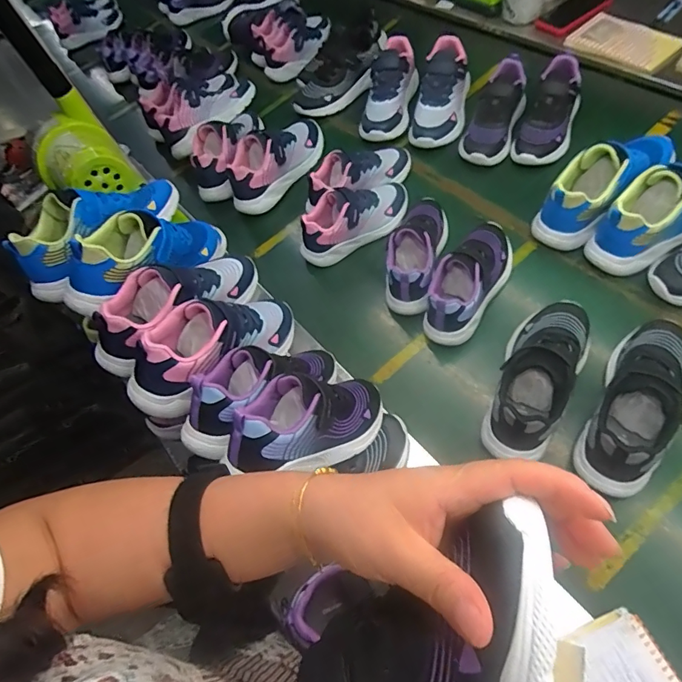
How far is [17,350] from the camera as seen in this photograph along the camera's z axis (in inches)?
44.11

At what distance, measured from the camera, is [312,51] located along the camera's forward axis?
1035 millimetres

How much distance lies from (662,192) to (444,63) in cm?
44.0

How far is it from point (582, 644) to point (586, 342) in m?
0.339

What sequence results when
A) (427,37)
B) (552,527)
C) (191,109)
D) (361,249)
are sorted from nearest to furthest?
1. (552,527)
2. (361,249)
3. (191,109)
4. (427,37)

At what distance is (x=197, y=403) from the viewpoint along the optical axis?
0.465 m

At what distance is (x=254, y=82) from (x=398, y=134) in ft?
1.328

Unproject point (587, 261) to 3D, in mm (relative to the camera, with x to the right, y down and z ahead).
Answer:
(372, -119, 688)

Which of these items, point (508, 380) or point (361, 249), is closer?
point (508, 380)

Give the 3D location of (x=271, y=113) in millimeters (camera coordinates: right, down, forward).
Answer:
(-158, -519, 1038)

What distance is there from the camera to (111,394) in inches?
47.54

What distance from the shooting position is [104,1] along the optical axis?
1.361m

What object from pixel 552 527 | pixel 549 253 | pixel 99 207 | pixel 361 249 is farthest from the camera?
pixel 361 249

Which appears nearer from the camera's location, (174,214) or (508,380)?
(508,380)

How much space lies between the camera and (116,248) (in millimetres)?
650

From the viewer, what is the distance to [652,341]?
548 millimetres

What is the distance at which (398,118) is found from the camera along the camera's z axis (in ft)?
2.851

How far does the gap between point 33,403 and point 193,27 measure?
1131mm

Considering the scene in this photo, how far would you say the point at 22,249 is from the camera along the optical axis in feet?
1.921

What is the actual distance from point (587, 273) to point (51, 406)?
4.047 ft

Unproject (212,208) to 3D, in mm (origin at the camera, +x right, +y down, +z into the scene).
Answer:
(-260, -269, 924)

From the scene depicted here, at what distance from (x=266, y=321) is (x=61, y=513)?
13.65 inches

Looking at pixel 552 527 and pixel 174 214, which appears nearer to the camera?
pixel 552 527
